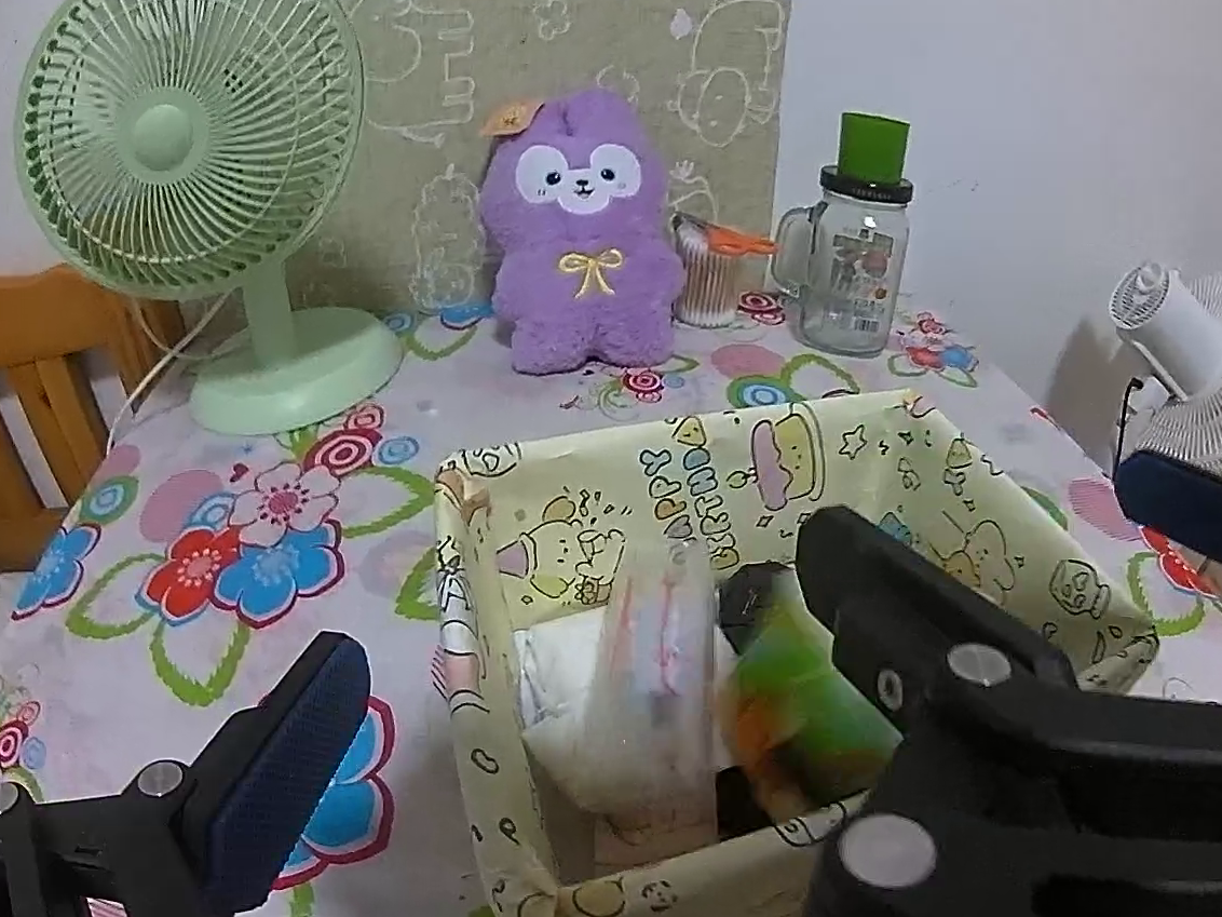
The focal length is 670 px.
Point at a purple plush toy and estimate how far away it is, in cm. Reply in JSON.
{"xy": [588, 277], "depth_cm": 44.4}
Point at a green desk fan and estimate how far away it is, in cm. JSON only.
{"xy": [192, 91], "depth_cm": 24.1}
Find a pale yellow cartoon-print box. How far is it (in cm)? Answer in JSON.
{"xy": [534, 525], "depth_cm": 23.8}
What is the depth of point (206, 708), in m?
0.23
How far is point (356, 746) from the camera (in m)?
0.23
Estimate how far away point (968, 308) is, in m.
0.68
